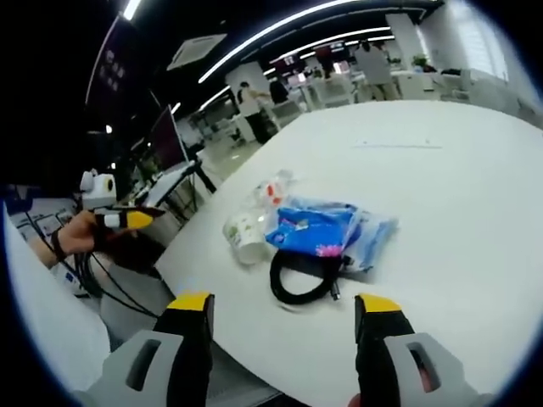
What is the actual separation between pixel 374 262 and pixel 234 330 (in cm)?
23.0

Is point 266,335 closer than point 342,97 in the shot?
Yes

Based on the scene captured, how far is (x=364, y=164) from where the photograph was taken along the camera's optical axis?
40.2 centimetres

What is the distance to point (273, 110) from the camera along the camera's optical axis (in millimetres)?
2384

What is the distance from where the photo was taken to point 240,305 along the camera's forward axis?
0.27m

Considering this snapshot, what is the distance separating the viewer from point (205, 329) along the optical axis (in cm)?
7.2

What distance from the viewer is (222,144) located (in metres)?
4.60

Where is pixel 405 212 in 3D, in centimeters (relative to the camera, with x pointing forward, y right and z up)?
(25.5, 21.8, -0.1)

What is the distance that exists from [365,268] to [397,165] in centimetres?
28.4

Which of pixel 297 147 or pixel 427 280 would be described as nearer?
pixel 427 280

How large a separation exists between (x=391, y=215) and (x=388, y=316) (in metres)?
0.25

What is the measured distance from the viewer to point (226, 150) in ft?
14.96

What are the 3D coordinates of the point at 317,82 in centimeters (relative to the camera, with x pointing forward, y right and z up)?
(209.3, 56.3, 188.6)

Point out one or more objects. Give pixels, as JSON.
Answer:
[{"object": "desk", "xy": [475, 170]}]

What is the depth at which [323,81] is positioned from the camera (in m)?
2.04

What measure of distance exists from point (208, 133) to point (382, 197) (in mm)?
5414

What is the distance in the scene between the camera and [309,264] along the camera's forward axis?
0.27m

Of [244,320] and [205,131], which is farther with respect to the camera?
[205,131]
